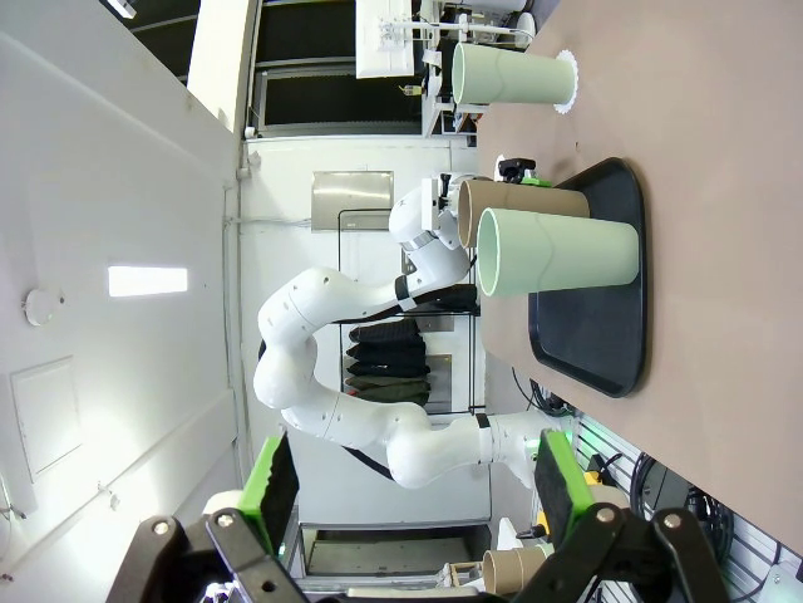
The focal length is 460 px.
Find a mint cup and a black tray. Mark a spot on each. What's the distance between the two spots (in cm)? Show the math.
Mint cup: at (531, 251), depth ≈ 39.8 cm
Black tray: at (586, 332), depth ≈ 55.2 cm
Difference in the image plane ≈ 14.3 cm
Depth difference = 55.2 − 39.8 = 15.4 cm
Straight-line distance = √(difference in the image plane² + depth difference²) = √(14.3² + 15.4²) = 21.0 cm
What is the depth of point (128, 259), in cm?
247.9
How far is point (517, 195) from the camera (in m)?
0.528
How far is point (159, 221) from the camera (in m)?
2.888
